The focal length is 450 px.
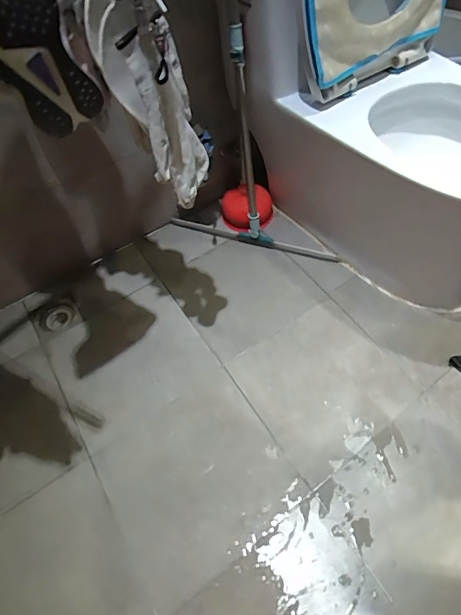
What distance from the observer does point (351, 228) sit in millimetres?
997

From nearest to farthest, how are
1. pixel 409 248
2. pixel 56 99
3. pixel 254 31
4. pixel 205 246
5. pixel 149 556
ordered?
pixel 56 99 < pixel 254 31 < pixel 149 556 < pixel 409 248 < pixel 205 246

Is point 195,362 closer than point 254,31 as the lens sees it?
No

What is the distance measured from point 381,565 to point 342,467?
5.89 inches

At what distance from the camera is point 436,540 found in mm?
794

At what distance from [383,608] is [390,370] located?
39.2cm

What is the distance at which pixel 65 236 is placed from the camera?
1.09 meters

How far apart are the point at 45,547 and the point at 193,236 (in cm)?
70.6

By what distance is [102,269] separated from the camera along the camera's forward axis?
1177 millimetres

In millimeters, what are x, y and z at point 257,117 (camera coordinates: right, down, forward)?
(55, -390, 864)

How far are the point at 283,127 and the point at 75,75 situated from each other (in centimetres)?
49.0

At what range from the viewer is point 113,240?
1.18 meters

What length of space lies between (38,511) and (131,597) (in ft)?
0.72

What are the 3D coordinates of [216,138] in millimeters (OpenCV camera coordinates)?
(-37, -450, 1138)

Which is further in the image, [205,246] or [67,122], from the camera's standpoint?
[205,246]

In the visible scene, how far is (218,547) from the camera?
83.5 centimetres

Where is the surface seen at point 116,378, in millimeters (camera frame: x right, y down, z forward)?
(-238, 139, 1024)

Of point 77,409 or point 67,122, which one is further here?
point 77,409

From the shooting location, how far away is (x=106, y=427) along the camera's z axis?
0.97 metres

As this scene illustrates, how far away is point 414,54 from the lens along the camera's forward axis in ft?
2.86

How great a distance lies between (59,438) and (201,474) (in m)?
0.29

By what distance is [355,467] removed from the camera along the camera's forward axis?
866mm

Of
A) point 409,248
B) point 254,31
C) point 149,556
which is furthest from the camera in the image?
point 409,248
